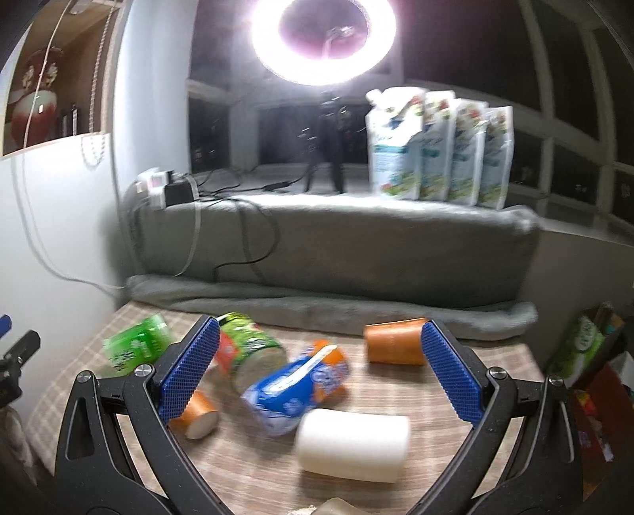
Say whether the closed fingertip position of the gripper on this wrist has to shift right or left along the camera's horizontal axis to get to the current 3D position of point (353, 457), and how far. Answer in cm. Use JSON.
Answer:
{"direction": "right", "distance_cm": 2.8}

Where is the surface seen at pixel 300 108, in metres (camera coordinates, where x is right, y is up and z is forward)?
(-0.085, 0.663, 1.005)

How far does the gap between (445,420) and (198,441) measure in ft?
0.980

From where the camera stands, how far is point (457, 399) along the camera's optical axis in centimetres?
6.6

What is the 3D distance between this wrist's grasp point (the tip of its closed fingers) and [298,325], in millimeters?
274

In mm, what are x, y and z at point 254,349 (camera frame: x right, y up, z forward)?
(-71, -109, 248)

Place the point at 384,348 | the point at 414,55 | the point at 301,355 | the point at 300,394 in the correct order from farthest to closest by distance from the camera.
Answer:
1. the point at 414,55
2. the point at 384,348
3. the point at 301,355
4. the point at 300,394

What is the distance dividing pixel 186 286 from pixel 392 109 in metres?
0.526

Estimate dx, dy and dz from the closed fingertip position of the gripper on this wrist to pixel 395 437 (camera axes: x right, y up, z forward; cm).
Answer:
(6.5, -12.3, 2.6)

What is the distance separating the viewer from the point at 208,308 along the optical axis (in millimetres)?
416

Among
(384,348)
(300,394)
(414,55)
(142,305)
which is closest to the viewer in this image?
(300,394)

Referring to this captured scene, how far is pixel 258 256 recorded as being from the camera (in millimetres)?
407

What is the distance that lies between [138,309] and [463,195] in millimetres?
724

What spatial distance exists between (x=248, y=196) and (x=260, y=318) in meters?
0.217

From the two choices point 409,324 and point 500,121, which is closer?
point 409,324

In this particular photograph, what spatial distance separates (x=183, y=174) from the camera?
0.456 meters

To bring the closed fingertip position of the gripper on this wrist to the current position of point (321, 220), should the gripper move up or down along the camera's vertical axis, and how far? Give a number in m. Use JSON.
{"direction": "up", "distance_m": 0.081}

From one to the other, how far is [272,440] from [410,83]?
1.258 m

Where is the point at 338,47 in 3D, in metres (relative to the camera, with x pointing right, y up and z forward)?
(0.039, 0.385, 0.344)

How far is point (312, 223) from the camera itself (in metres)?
0.370

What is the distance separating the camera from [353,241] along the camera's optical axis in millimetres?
369

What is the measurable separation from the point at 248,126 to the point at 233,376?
110.4 cm

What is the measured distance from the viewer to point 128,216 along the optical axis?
0.432 meters

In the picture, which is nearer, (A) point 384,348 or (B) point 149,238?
(A) point 384,348

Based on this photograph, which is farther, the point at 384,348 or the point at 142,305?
the point at 142,305

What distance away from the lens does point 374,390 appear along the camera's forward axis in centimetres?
27.9

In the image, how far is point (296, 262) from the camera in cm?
39.9
